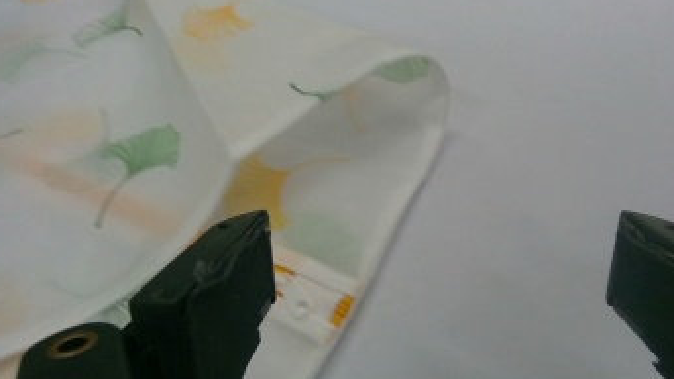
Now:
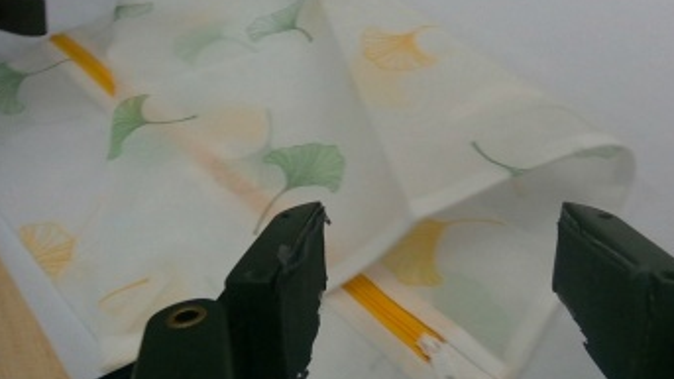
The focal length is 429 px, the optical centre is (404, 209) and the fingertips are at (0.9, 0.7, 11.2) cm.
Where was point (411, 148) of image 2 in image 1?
[231, 101]
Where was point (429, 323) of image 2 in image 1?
[279, 261]
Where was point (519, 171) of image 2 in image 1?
[327, 95]
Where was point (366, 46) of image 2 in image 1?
[187, 24]
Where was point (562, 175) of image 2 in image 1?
[389, 99]
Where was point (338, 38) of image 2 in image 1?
[160, 23]
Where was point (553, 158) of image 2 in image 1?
[356, 76]
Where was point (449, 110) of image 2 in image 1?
[268, 63]
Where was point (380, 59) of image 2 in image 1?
[200, 33]
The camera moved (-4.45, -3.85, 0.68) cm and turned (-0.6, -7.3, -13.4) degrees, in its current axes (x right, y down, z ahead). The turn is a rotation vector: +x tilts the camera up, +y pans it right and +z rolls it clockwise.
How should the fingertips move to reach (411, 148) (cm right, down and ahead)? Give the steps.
Same point in image 1: (231, 101)
Lens distortion: small
With the camera's turn undone = (231, 101) rotated by (0.6, 7.3, 13.4) degrees = (320, 71)
Shift in x = 320 - 411 = -91 px
Pixels from centre = 320 - 404 = -84 px
Depth = (focal length * move right - pixels from centre * move ahead) / shift = (429 * (-4.45) - (-84) * 0.68) / (-91) = (-1909.05 - (-57.12)) / (-91) = -1851.93 / (-91) = 20.4 cm
Right of the camera = (x - centre x) * depth / focal length = (411 - 404) * 20.4 / 429 = 0.3 cm
Down from the camera = (y - centre y) * depth / focal length = (148 - 209) * 20.4 / 429 = -2.9 cm
From the fingertips = (right, down, depth) - fingertips = (0.3, -2.9, 20.4) - (0.9, 0.7, 11.2) = (-0.6, -3.6, 9.2) cm
Between the fingers? no
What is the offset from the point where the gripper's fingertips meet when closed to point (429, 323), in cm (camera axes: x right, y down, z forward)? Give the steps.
Same point in image 1: (279, 261)
Lens distortion: small
With the camera's turn undone = (279, 261) rotated by (0.6, 7.3, 13.4) degrees = (328, 232)
Shift in x = 328 - 429 = -101 px
Pixels from centre = 328 - 404 = -76 px
Depth = (focal length * move right - pixels from centre * move ahead) / shift = (429 * (-4.45) - (-76) * 0.68) / (-101) = (-1909.05 - (-51.68)) / (-101) = -1857.37 / (-101) = 18.4 cm
Right of the camera = (x - centre x) * depth / focal length = (429 - 404) * 18.4 / 429 = 1.1 cm
Down from the camera = (y - centre y) * depth / focal length = (323 - 209) * 18.4 / 429 = 4.9 cm
From the fingertips = (right, down, depth) - fingertips = (1.1, 4.9, 18.4) - (0.9, 0.7, 11.2) = (0.2, 4.2, 7.2) cm
Between the fingers? no
